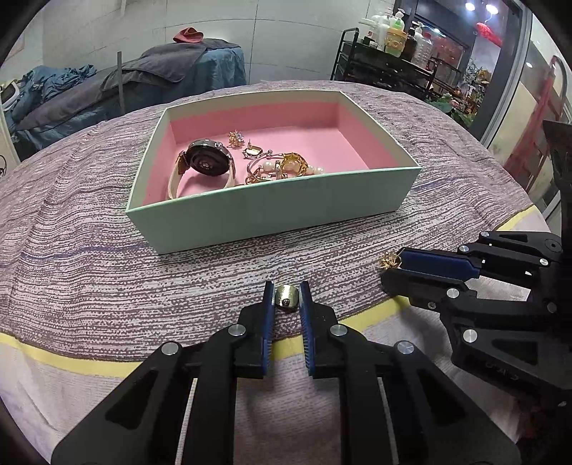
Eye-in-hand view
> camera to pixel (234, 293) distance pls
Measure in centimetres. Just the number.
12.6
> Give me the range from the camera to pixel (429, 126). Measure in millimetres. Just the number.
305
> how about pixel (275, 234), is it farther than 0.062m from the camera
yes
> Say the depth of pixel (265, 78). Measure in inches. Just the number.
42.7
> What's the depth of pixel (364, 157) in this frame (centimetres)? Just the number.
20.3
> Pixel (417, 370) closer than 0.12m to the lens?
yes
